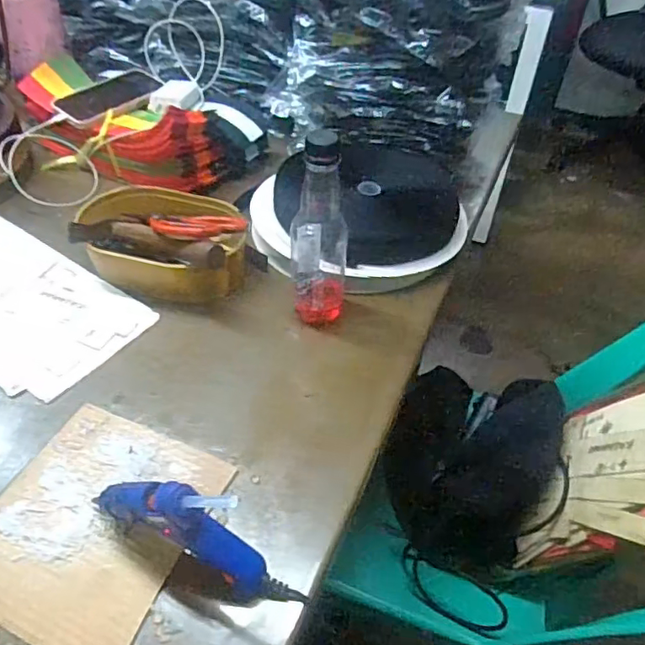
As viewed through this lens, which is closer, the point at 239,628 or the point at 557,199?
the point at 239,628

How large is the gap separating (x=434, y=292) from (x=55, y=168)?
55.2 cm

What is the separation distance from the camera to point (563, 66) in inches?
81.02

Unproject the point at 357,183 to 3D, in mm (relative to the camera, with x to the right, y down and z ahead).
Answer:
(42, -168, 677)

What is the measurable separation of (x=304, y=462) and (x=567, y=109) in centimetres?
208.6

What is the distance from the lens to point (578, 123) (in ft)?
6.780

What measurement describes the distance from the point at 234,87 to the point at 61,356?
1.567ft

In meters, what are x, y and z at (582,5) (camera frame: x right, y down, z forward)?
(0.890, -1.087, 1.913)

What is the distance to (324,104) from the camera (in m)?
0.728

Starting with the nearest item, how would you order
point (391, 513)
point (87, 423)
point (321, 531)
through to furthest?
point (321, 531) → point (87, 423) → point (391, 513)

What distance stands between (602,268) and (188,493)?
1714 mm

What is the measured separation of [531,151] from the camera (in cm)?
214.9

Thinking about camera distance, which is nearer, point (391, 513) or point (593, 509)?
point (593, 509)

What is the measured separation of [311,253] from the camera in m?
0.571

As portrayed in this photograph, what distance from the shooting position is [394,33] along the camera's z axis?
620 millimetres

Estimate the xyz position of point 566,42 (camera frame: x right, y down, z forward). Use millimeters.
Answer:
(881, -1011, 2016)

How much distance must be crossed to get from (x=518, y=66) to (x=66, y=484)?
4.486ft

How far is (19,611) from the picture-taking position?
38.6cm

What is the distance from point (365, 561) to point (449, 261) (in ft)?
1.304

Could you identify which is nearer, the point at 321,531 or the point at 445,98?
the point at 321,531

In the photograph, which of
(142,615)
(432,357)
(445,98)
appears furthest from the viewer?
(432,357)

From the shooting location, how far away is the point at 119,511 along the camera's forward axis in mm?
392

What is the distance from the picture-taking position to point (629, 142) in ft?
6.264
